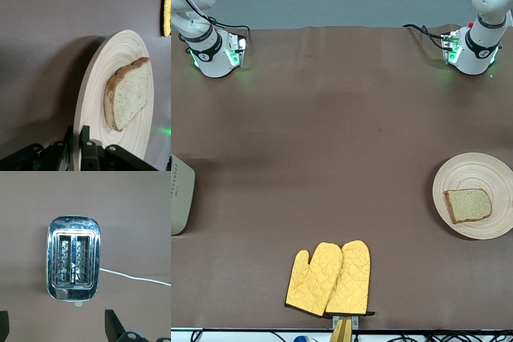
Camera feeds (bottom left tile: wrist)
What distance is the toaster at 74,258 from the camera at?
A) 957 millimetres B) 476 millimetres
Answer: B)
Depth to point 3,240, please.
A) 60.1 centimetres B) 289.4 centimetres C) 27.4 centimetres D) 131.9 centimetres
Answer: A)
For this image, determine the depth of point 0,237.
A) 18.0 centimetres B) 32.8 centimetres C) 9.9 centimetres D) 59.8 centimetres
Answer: D)
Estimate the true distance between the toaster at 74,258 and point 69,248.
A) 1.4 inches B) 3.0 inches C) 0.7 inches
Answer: A)
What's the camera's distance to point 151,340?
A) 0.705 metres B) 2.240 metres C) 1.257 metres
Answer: A)
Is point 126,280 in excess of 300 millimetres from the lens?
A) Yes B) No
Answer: A)
